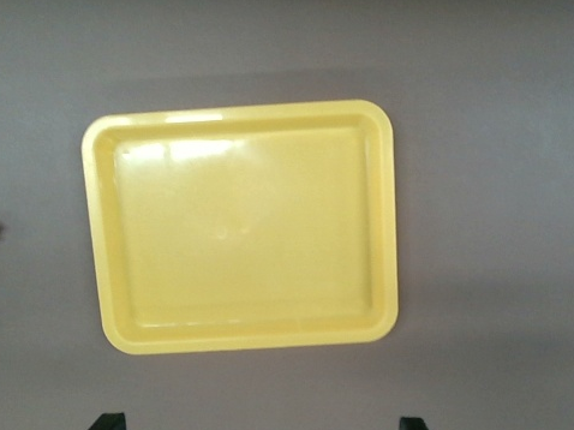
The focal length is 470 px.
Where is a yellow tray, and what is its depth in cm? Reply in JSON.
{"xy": [241, 221], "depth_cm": 53.3}
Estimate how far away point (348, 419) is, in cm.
56.4
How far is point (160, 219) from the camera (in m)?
0.532
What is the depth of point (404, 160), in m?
0.523
